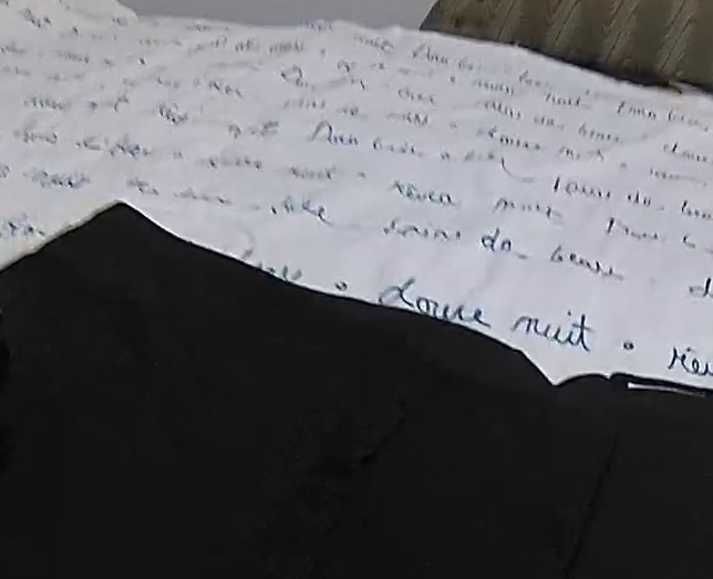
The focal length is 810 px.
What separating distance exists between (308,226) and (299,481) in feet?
0.670

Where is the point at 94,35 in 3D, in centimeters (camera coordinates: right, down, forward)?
(-27.0, -25.8, 78.4)

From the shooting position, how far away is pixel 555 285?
1.199ft

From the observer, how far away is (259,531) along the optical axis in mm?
201

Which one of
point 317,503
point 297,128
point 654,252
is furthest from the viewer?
point 297,128

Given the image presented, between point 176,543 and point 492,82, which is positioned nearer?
point 176,543

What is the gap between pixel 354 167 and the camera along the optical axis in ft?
1.627

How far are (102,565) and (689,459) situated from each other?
0.539 feet

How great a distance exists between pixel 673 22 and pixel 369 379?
0.977 meters

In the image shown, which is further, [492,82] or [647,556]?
[492,82]

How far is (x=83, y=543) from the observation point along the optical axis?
191 mm

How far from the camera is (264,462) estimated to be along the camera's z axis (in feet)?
0.736

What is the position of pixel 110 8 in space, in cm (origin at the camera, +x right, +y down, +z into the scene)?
(-28.9, -32.2, 88.3)

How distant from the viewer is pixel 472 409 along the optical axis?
24.2 cm

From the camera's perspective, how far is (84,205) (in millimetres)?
426

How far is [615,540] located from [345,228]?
9.48 inches

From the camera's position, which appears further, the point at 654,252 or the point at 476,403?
the point at 654,252

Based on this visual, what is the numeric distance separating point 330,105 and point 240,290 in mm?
328

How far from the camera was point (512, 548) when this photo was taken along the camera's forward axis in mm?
193

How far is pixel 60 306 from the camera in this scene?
29.2 cm

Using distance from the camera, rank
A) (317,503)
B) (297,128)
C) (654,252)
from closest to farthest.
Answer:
1. (317,503)
2. (654,252)
3. (297,128)

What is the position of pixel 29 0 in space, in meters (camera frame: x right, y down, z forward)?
(-0.370, -0.323, 0.831)

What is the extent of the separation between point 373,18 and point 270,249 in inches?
35.30
